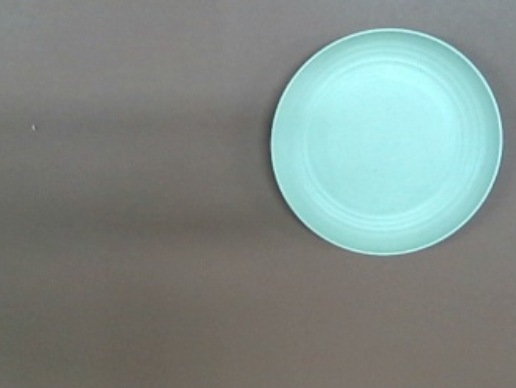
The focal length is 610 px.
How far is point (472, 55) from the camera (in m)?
0.587
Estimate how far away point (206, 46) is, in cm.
60.5
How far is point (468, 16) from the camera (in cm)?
57.8
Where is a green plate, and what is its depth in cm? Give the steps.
Position in the image: (388, 121)
Endpoints: (272, 141), (501, 141)
Size in pixels = 501 - 272 = 229 px
Actual size ≈ 22.4 cm
Distance = focal length * actual size / size in pixels = 610 * 22.4 / 229 = 59.7 cm
